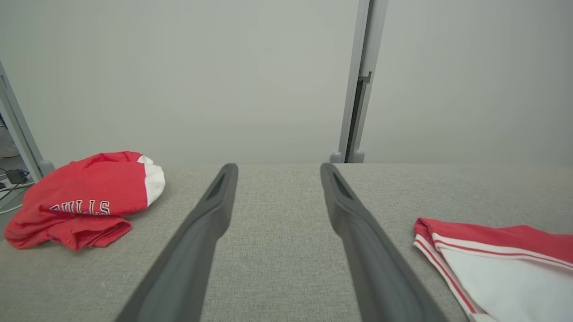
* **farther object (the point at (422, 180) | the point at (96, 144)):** The point at (96, 144).
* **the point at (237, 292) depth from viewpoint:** 19.4 cm.
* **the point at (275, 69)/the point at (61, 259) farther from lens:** The point at (275, 69).
